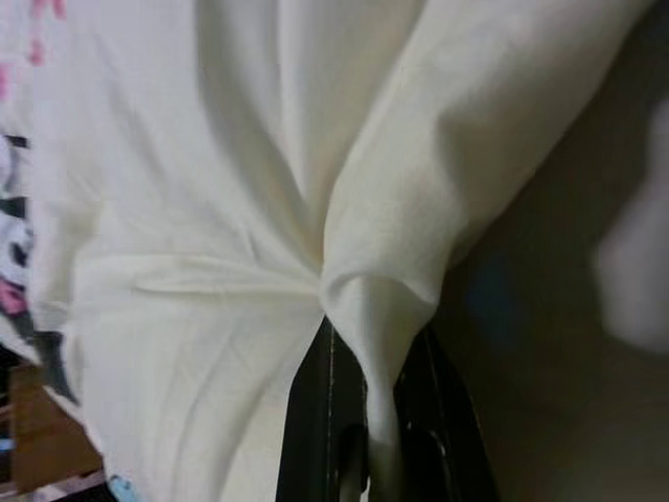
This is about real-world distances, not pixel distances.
Q1. How much distance lies between the point at (146, 389) and the point at (387, 66), point to point?
A1. Around 0.125 meters.

Q2. Which lies at a shorter distance from the camera: the point at (314, 342) or the point at (146, 389)?
A2. It's the point at (314, 342).

Q3. What's the z-distance of the point at (215, 132) from the camera?
A3. The depth is 0.102 meters.

Q4. Does the camera see the point at (294, 280) from a shorter distance than the point at (369, 257)? Return a boolean.
A4. false

